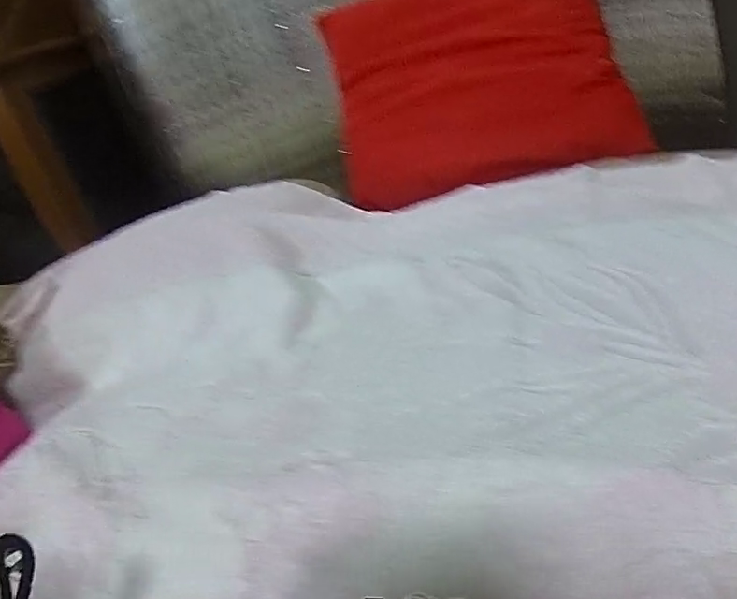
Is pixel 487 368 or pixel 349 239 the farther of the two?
pixel 349 239

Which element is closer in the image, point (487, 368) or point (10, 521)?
point (487, 368)

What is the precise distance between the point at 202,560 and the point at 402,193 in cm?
55.3

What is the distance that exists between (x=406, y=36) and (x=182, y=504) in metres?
0.719

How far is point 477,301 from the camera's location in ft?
1.246

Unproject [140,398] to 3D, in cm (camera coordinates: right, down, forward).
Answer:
(-19.8, 7.7, 46.8)

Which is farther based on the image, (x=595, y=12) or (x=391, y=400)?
(x=595, y=12)

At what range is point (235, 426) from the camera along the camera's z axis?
0.358m

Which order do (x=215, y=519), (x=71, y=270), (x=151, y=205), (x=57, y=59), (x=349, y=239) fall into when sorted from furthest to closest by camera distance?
(x=151, y=205) → (x=57, y=59) → (x=71, y=270) → (x=349, y=239) → (x=215, y=519)

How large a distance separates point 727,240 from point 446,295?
0.690 feet

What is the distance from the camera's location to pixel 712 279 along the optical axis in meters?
0.317

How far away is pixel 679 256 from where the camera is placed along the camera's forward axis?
1.158 ft

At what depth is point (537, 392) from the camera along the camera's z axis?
0.909 feet

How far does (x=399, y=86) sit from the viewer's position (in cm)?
77.1

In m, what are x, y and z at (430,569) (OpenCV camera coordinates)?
(0.024, 0.105, 0.207)

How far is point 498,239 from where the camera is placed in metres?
0.465

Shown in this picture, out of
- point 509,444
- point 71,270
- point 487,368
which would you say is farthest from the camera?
point 71,270

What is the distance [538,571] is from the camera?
18.8cm

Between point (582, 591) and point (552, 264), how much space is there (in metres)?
0.261

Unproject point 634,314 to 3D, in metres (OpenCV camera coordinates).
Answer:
(0.152, 0.003, 0.309)

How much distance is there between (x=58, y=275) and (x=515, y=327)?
0.618m

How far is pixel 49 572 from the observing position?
0.986ft

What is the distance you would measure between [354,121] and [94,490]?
60.5cm
